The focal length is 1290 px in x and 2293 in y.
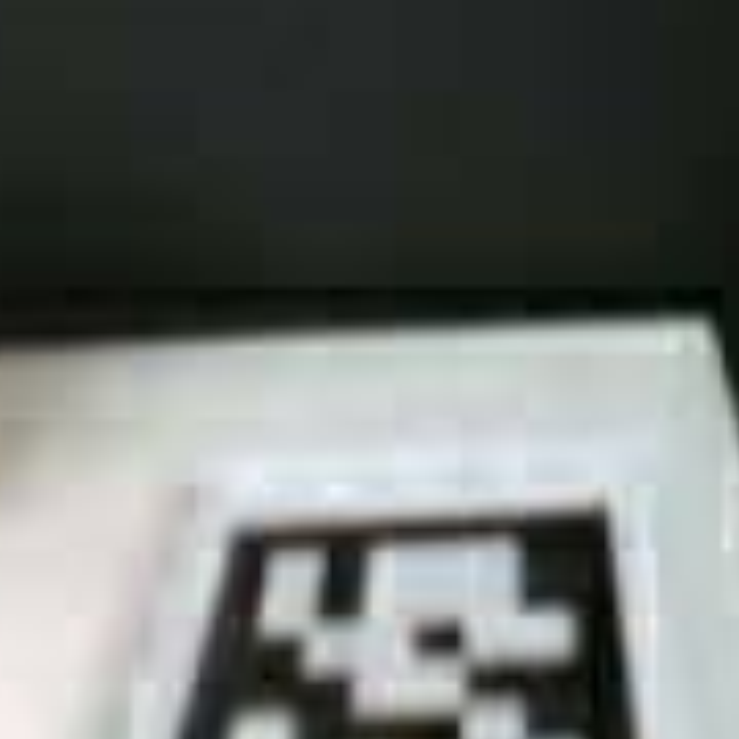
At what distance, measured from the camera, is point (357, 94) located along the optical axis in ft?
0.330

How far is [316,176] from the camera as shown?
10.2cm

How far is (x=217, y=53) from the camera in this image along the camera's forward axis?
101mm

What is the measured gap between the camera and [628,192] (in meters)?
0.100

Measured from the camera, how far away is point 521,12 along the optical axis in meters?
0.098

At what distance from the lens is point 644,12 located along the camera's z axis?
9.7 cm

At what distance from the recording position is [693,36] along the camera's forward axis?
0.097m

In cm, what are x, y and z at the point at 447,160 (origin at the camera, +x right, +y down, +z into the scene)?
(0.6, -0.9, 10.1)

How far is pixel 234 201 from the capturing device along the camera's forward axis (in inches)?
4.06

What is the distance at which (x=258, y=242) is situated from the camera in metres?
0.103
